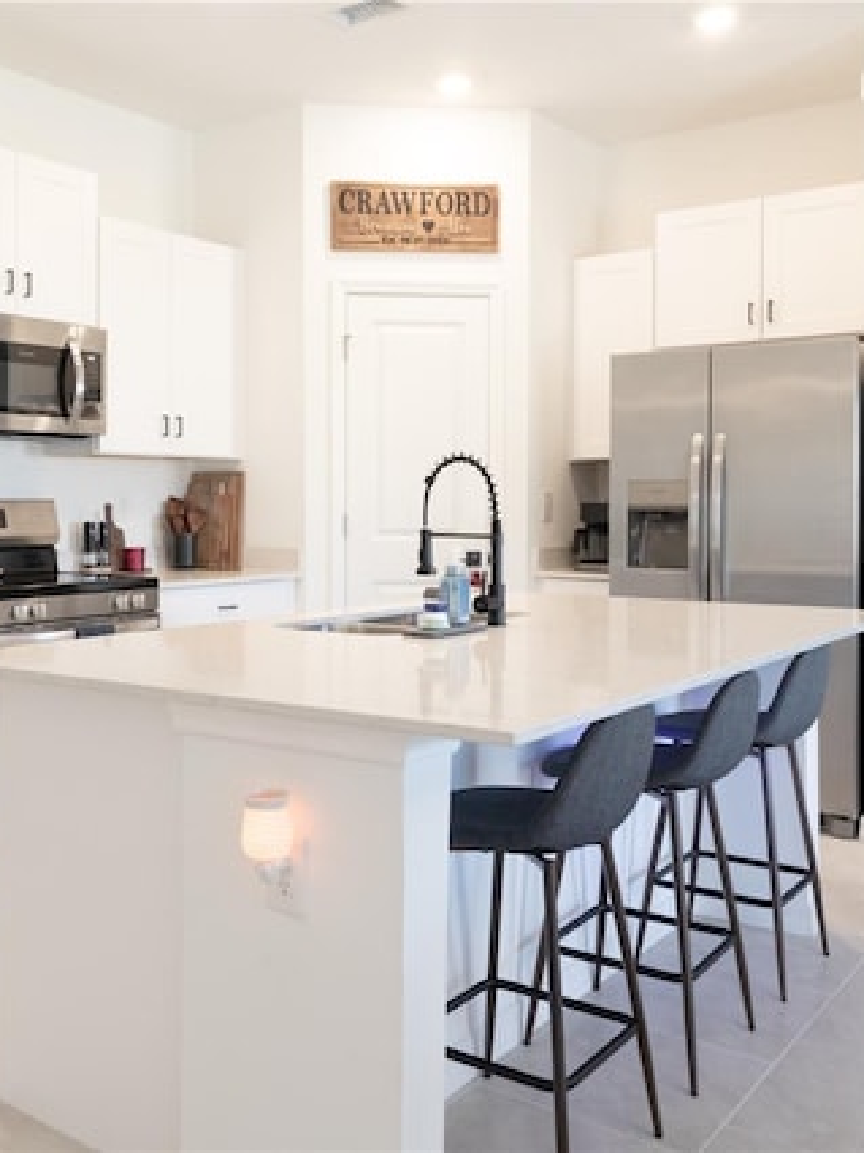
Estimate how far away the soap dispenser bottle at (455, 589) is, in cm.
294.8
